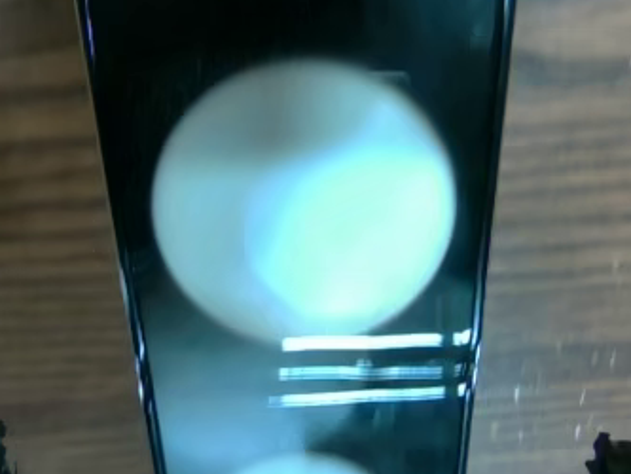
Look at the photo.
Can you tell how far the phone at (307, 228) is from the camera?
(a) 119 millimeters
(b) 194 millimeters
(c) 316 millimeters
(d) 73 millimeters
a
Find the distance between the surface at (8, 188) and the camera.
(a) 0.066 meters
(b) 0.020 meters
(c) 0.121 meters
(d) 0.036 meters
c
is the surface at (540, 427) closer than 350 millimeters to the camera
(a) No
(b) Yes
b
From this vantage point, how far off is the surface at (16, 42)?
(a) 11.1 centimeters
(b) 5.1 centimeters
a
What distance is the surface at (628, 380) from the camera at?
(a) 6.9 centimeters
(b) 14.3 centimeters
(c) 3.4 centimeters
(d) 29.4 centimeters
b
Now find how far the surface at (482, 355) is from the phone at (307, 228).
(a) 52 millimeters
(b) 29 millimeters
a
